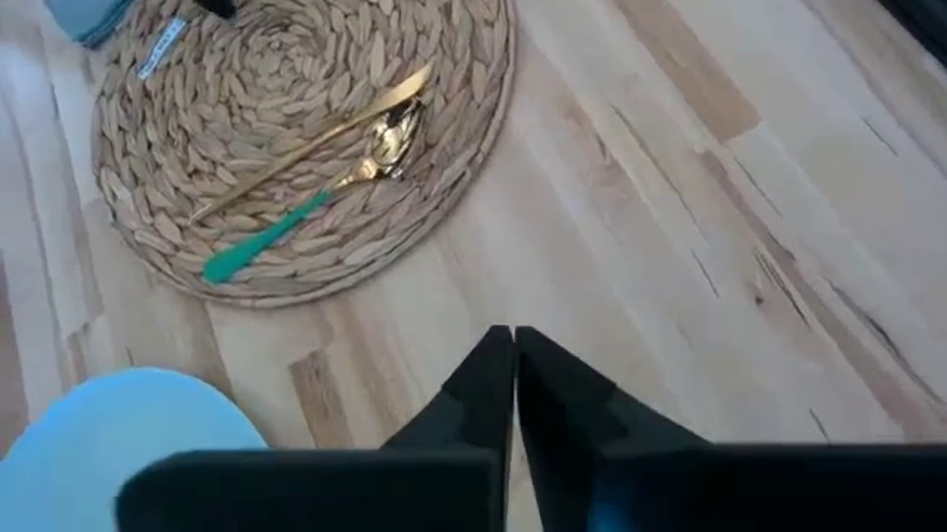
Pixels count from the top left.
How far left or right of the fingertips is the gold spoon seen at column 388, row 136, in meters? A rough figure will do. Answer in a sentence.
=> In the left-right direction, the gold spoon seen at column 388, row 136 is displaced from the claw by 0.07 m to the left.
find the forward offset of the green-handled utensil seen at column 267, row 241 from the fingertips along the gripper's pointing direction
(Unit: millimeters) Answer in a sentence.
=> Measured along the approach axis, the fingertips are short of the green-handled utensil seen at column 267, row 241 by 234 mm.
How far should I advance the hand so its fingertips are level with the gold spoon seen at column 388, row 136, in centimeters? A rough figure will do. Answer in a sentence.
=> The remaining forward travel before the fingers are even with the gold spoon seen at column 388, row 136 is 26 cm.
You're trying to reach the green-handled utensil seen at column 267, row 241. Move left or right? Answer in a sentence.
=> To line up with the green-handled utensil seen at column 267, row 241, the gripper must shift left.
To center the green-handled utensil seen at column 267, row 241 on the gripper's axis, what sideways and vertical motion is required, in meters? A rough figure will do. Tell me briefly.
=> It's 0.16 m to the left and 0.05 m down.
